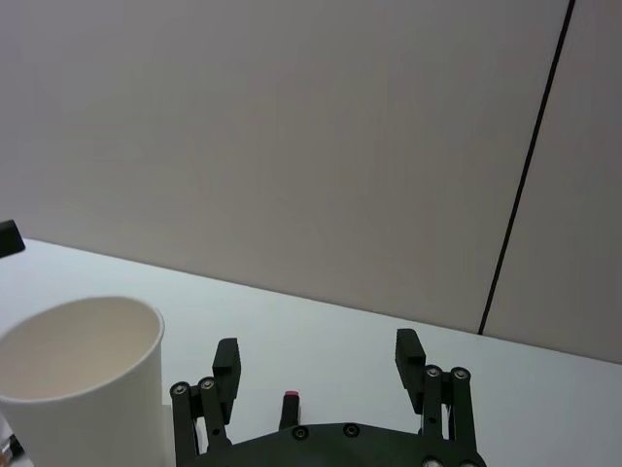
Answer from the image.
[request] Is the spot at pixel [318, 123] located more distant from the camera compared to the spot at pixel [350, 303]? Return a boolean.
[reply] False
[request] What's nearer the camera in this picture, the spot at pixel [94, 332] or the spot at pixel [194, 207]? Reply in plain English.
[reply] Pretty sure it's the spot at pixel [94, 332].
[request] The spot at pixel [230, 389] closer than 12 centimetres to the lens? Return a boolean.
[reply] False
